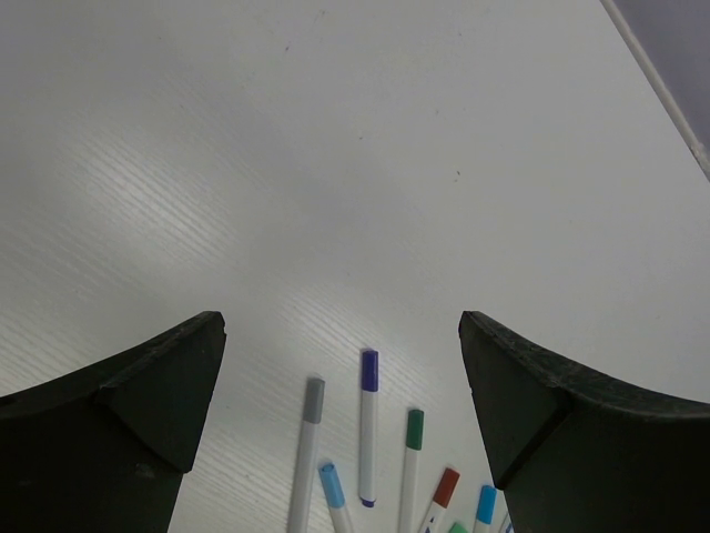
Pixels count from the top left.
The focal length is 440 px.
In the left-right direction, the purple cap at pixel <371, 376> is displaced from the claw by 1.6 cm to the right.
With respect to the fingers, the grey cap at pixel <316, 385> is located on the left.
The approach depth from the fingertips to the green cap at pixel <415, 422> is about 4.7 cm.
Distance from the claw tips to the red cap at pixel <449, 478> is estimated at 28.7 cm.
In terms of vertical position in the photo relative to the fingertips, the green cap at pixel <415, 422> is further down.
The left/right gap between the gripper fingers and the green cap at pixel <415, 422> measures 5.3 cm to the right.
